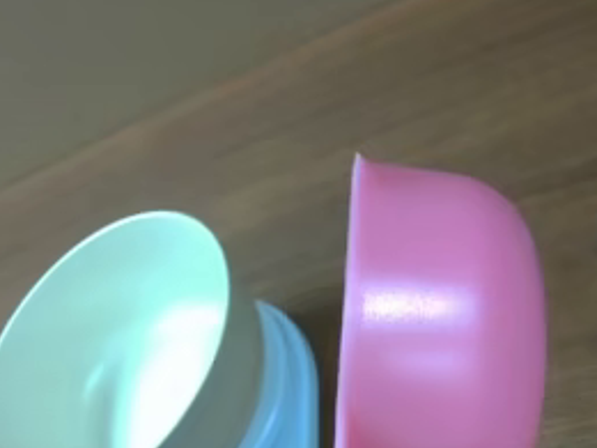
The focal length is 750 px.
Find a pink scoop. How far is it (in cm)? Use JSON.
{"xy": [439, 403], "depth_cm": 10.2}
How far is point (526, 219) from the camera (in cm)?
41.6
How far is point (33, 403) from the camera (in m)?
0.419
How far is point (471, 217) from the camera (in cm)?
11.1
